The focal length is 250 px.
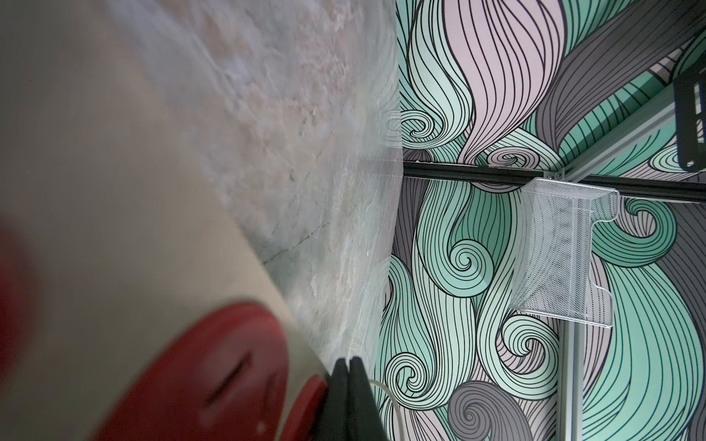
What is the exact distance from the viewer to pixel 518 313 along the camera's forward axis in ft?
1.898

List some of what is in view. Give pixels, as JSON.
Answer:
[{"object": "strip", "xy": [153, 191]}]

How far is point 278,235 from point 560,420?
2.469 ft

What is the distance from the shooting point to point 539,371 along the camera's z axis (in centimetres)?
55.0

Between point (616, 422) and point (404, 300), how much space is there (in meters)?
0.463

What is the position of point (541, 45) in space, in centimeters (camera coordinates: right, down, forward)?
(26.4, -23.1, 33.8)

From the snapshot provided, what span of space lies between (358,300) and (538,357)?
55.5 centimetres

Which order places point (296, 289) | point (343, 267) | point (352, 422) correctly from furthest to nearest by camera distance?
1. point (343, 267)
2. point (296, 289)
3. point (352, 422)

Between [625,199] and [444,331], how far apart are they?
49.3 cm

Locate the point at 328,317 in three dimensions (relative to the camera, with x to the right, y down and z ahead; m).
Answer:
(-0.014, 0.059, 0.169)

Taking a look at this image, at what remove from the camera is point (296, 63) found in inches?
3.54

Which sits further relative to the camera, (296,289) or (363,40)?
(363,40)

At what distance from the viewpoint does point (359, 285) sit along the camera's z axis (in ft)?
0.819

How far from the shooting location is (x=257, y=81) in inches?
2.83

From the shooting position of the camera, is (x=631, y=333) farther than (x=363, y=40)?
Yes

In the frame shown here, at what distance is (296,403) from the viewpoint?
2.61 inches

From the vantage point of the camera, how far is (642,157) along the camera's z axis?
48.2 centimetres

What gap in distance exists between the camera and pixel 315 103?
0.357 ft
